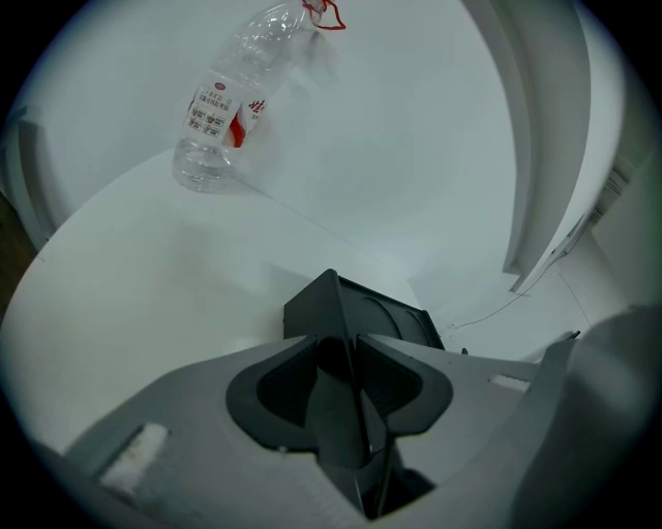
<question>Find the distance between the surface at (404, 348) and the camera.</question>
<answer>7.2 cm</answer>
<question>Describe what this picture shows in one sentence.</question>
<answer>A wide-angle view from a gripper shows its jaws at a black box-like object above a white surface, with a clear plastic bottle lying nearby.</answer>
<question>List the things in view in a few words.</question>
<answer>Gripper jaws, black box-like object, clear plastic bottle, white surface, thin cable</answer>
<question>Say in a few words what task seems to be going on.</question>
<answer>Gripping a black box-like object</answer>
